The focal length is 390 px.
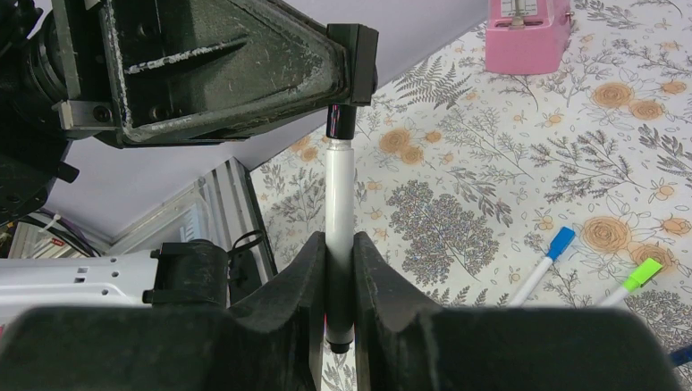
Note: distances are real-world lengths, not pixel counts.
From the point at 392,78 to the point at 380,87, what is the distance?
26 mm

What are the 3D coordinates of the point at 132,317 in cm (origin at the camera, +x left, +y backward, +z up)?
(1.9, -3.4, -1.1)

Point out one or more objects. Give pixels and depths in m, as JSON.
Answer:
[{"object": "white-barrelled pen", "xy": [341, 215], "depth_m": 0.123}, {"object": "green-capped pen", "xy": [634, 277], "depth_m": 0.335}]

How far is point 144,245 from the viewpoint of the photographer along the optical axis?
666 mm

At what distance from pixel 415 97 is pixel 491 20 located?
143mm

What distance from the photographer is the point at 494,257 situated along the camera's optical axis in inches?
15.95

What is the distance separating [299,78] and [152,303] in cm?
32.6

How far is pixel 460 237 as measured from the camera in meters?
0.433

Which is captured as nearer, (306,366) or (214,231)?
(306,366)

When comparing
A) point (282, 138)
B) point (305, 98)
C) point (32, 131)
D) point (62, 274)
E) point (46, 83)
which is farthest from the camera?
point (282, 138)

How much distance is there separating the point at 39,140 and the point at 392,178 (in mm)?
385

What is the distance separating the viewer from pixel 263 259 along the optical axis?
1.740 ft

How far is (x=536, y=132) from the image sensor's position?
0.464 m

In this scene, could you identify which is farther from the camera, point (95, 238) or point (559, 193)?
point (95, 238)

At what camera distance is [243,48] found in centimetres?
12.4

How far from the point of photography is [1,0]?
16.9 centimetres

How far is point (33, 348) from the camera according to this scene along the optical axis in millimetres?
32

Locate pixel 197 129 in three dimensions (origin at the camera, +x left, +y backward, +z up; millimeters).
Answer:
(53, -136, 23)
